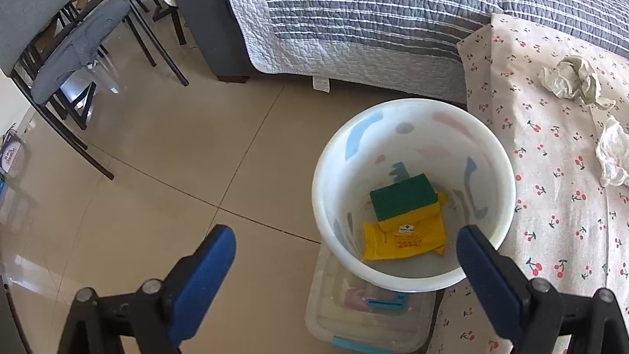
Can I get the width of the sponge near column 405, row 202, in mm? I'd put it at 87 mm.
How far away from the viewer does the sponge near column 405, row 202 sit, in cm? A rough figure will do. 36 cm from the camera.
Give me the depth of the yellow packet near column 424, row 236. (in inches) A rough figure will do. 14 in from the camera.
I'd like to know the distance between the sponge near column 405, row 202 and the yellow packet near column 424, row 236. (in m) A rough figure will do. That's roughly 0.06 m.
